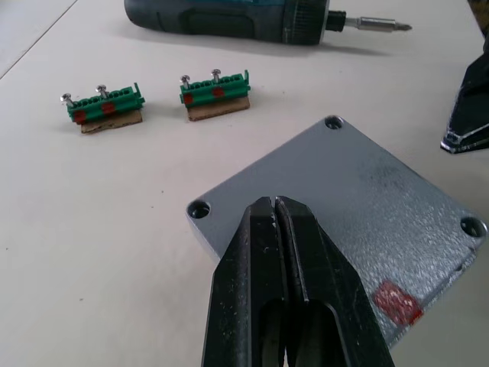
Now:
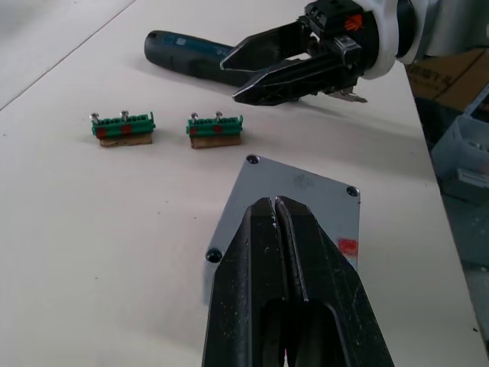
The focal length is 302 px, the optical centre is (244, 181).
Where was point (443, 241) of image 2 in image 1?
out of view
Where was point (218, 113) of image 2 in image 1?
[215, 71]
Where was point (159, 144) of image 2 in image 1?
[151, 122]
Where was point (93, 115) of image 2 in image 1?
[64, 96]
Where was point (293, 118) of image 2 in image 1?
[315, 65]
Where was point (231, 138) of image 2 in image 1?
[237, 102]
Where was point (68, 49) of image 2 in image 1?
[44, 26]
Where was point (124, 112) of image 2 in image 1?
[100, 88]
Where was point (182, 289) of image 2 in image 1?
[185, 304]
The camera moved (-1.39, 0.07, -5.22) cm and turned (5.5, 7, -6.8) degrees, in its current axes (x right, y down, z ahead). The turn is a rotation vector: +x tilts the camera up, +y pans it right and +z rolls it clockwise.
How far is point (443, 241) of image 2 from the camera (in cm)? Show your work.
In image 1: out of view, so can't triangulate
Depth: about 23.7 cm
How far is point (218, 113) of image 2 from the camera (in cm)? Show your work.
In image 1: (215, 71)
Lens distortion: small
Corrected for the turn = (215, 71) rotated by (-5.5, -7, 6.8) degrees = (190, 97)
Parallax in x = 190 - 218 = -28 px
Pixels from centre = 190 - 244 = -54 px
Depth = (focal length * move right - pixels from centre * move ahead) / parallax = (302 * (-1.39) - (-54) * (-5.22)) / (-28) = (-419.78 - 281.88) / (-28) = -701.66 / (-28) = 25.1 cm
